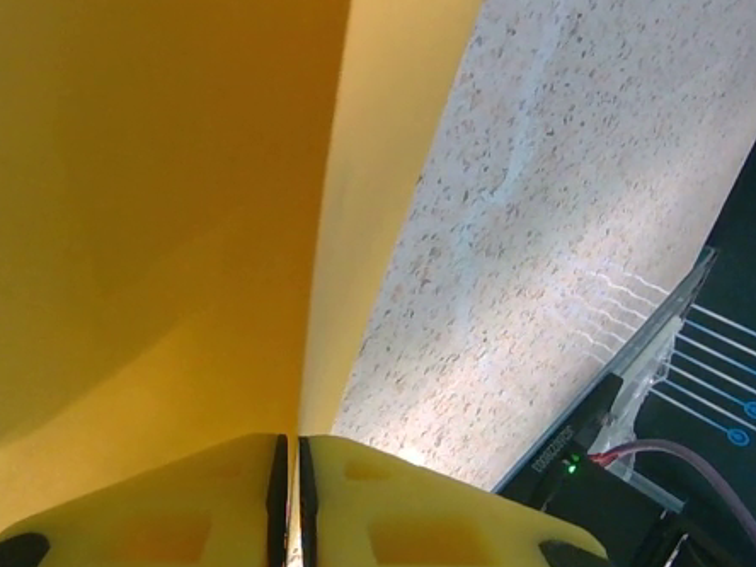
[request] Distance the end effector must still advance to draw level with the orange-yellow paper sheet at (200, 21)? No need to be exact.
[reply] Depth-wise, along the approach, the orange-yellow paper sheet lies in front of the fingers by 2 centimeters.
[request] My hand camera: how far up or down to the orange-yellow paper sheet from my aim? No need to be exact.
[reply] The end-effector-frame vertical offset from the gripper line to the orange-yellow paper sheet comes out to 6 centimeters up.
